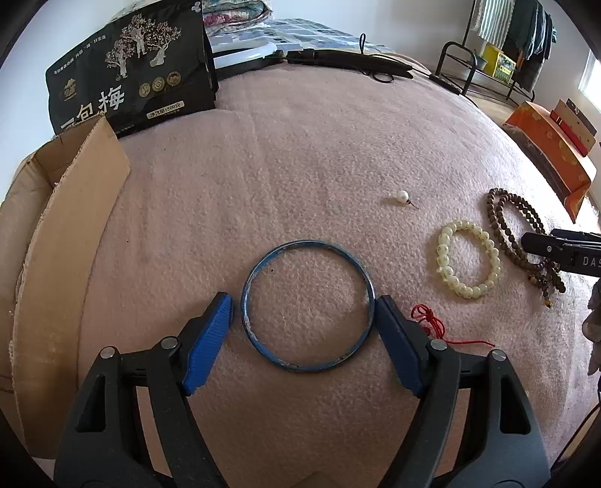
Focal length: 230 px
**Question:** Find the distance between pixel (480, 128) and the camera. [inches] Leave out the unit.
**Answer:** 9.2

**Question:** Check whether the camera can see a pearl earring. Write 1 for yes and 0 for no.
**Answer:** 1

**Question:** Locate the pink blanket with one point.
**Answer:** (300, 150)

